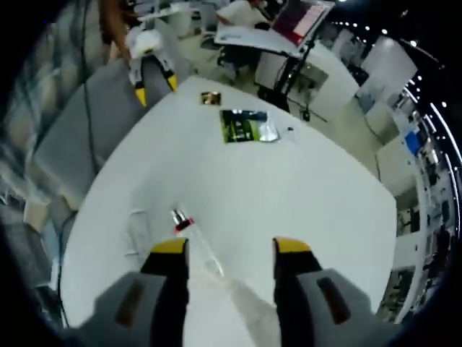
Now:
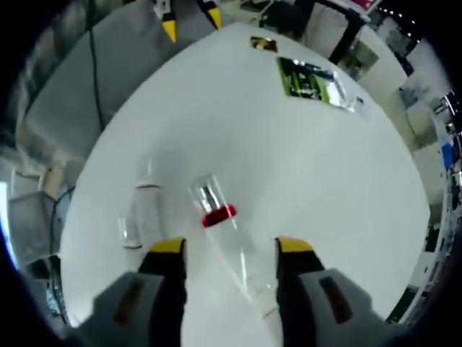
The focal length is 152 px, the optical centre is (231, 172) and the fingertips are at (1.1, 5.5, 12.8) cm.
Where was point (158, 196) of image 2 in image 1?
[147, 220]
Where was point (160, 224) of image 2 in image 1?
[150, 239]
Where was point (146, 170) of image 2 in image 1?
[138, 202]
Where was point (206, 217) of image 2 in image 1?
[177, 229]
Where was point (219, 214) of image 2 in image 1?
[184, 227]
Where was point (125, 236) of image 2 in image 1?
[126, 248]
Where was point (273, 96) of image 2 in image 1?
[216, 144]
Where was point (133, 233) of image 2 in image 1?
[131, 246]
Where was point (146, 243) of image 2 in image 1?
[143, 252]
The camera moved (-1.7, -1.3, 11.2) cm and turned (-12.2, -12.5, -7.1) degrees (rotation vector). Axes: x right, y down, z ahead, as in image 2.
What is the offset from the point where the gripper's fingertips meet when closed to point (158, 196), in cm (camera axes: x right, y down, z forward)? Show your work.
In image 1: (147, 220)
Lens distortion: too large to triangulate
Depth by eye ≈ 16.5 cm
Right of the camera ≈ -8.7 cm
Down from the camera ≈ 2.9 cm
Offset = (right, down, depth) - fingertips = (-8.7, 2.9, 16.5) - (1.1, 5.5, 12.8) = (-9.8, -2.6, 3.7) cm
Between the fingers? no
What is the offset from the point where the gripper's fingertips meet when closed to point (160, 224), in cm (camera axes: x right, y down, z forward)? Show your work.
In image 1: (150, 239)
Lens distortion: too large to triangulate
Depth by eye ≈ 15.5 cm
Right of the camera ≈ -8.2 cm
Down from the camera ≈ 6.0 cm
Offset = (right, down, depth) - fingertips = (-8.2, 6.0, 15.5) - (1.1, 5.5, 12.8) = (-9.3, 0.5, 2.7) cm
Between the fingers? no
